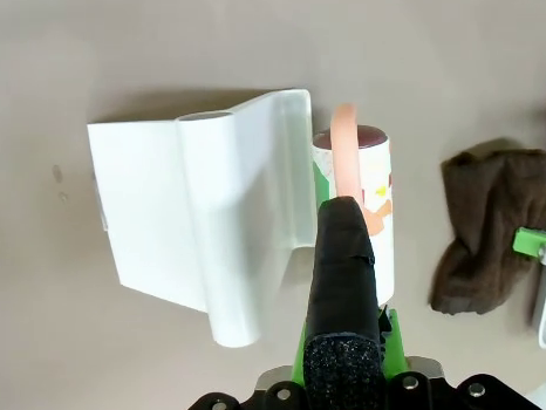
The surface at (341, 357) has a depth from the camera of 10 cm.
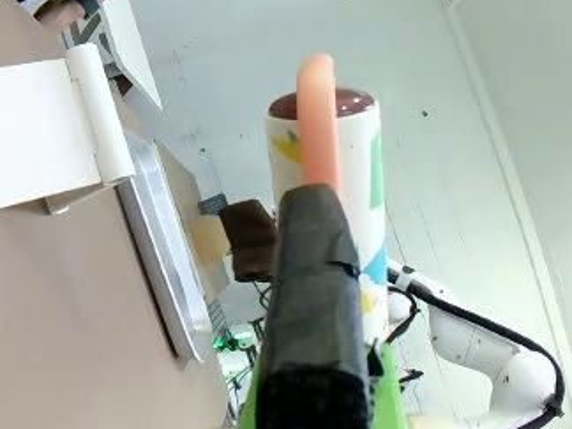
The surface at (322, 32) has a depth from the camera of 435 cm.
